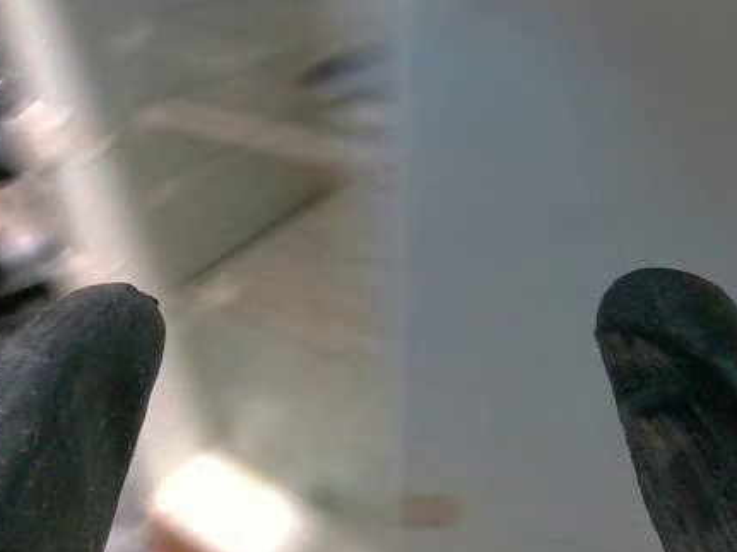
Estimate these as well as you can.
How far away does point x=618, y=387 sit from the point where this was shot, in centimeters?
I'd estimate 9.6 cm.
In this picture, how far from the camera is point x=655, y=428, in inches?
Close to 3.4 in.
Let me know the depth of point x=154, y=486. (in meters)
Looks like 0.704 m.
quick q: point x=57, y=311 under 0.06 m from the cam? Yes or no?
no
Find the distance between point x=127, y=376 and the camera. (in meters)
Roughly 0.083 m.
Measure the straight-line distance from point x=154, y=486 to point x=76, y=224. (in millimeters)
314 mm or so.
